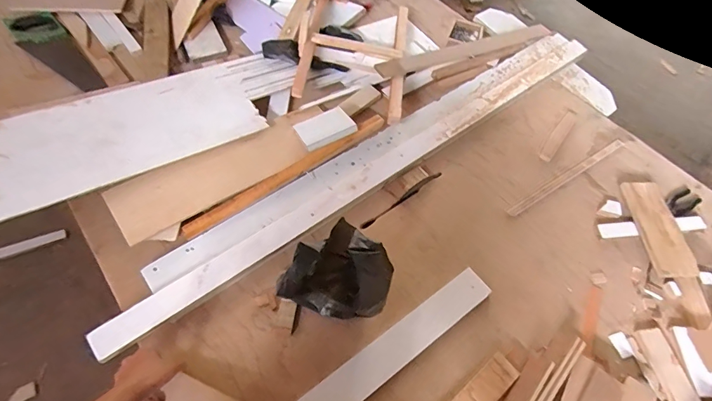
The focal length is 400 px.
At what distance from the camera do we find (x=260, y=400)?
676mm

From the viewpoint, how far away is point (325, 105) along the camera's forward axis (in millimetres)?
1029

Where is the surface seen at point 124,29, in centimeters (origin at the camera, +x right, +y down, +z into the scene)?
(-69.3, -51.2, 120.7)

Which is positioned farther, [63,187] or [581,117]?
[581,117]

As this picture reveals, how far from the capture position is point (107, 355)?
2.163ft

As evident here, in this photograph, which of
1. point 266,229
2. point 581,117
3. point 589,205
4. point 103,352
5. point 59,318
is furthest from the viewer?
point 59,318

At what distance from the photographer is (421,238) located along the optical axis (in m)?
0.858

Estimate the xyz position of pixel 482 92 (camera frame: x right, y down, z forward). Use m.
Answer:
(0.336, -0.287, 1.069)

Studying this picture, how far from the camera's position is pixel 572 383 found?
2.206ft

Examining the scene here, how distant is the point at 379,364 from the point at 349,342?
2.46 inches

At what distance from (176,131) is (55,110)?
0.812 ft

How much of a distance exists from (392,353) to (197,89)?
2.393ft

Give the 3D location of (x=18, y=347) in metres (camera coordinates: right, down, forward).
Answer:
(-1.142, 0.498, 1.364)

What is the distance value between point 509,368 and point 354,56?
0.844m

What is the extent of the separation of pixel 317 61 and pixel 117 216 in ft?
2.028

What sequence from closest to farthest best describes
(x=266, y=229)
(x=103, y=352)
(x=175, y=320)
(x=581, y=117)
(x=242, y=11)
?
(x=103, y=352) → (x=175, y=320) → (x=266, y=229) → (x=581, y=117) → (x=242, y=11)

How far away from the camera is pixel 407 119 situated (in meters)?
1.002

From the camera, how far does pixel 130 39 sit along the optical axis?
120.1cm

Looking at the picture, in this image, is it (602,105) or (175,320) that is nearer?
(175,320)

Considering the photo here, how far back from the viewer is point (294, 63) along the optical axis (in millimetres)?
1060

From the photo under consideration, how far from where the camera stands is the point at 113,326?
2.233ft

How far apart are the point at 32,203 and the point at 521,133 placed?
1.067m

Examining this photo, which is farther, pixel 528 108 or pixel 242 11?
pixel 242 11
